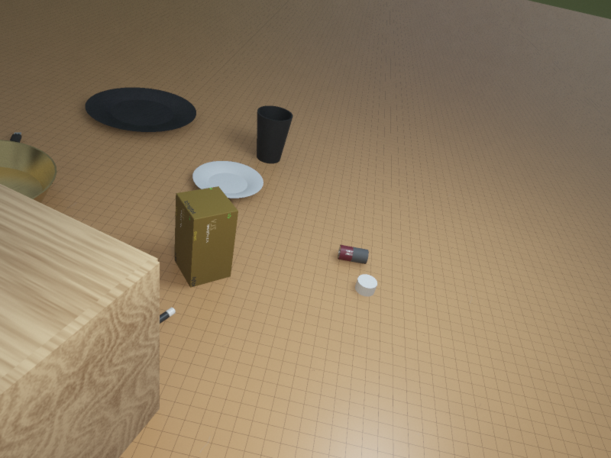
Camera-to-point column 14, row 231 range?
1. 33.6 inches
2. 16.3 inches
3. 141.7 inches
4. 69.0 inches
2. 16.3 inches

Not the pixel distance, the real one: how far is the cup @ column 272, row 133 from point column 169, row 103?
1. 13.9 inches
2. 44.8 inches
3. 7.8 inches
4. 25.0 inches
1. 13.9 inches

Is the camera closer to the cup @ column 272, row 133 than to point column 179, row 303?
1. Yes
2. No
2. No

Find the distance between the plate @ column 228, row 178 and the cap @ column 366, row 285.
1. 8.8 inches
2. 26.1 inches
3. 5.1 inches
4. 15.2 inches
4. 15.2 inches

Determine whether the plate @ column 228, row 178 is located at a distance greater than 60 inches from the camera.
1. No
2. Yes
1. No

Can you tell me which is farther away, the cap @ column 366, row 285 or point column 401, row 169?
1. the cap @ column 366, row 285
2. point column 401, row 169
2. point column 401, row 169

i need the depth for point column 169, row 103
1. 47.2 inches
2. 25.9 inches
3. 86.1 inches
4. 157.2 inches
1. 47.2 inches

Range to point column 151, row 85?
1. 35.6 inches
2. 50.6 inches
2. 50.6 inches

